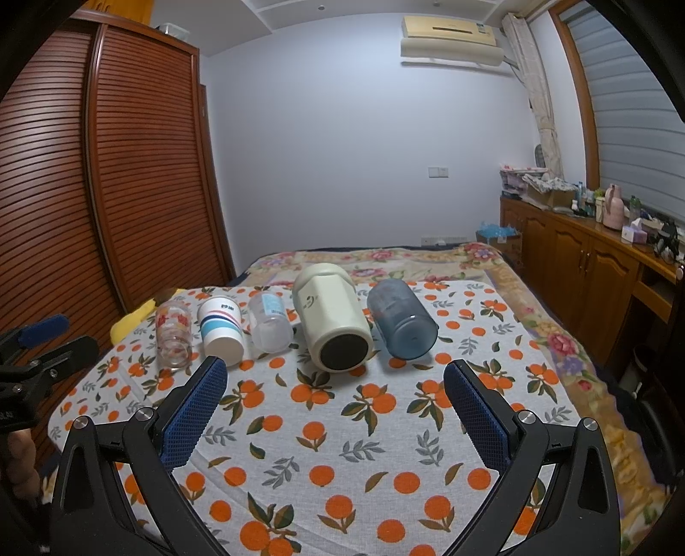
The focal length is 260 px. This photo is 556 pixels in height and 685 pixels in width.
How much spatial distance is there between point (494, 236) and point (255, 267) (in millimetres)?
1631

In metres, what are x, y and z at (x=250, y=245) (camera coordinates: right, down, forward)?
(-0.843, -0.375, 2.482)

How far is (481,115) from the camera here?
1.661 m

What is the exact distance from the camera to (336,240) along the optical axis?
234.4 cm

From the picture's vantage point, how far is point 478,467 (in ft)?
0.515

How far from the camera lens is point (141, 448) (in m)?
0.046

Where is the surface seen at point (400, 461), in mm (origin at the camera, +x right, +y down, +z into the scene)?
(55, 150, 182)

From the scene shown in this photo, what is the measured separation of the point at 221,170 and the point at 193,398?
2.606 meters

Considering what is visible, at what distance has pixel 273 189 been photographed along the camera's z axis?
2.219 meters

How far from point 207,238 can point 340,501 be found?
1.384m

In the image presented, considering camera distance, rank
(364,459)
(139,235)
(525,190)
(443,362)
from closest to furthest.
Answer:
(364,459), (443,362), (139,235), (525,190)

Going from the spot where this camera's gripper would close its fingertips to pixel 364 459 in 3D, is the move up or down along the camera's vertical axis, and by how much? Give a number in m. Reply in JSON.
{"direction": "down", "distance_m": 0.114}

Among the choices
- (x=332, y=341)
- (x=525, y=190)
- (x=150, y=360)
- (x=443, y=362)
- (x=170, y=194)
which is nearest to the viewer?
(x=332, y=341)

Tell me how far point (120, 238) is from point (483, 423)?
3.510 feet

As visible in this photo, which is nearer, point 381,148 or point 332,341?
point 332,341

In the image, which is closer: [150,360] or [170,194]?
[150,360]

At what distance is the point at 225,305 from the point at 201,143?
1.261 m

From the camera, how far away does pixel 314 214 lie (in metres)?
2.272

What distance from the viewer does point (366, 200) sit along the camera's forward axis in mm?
2157

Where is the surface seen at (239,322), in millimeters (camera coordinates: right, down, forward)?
(-133, 54, 347)

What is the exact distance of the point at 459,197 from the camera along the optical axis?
79.21 inches

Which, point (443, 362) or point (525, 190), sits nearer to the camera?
point (443, 362)

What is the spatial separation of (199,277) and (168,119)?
0.822 m

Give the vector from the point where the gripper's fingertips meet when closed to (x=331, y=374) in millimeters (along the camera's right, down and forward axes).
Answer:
(-7, 69, 166)

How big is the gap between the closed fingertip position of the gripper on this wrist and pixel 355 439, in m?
0.134

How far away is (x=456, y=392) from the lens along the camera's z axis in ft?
0.308

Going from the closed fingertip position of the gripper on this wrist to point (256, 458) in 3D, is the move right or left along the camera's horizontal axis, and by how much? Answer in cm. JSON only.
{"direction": "left", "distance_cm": 7.3}
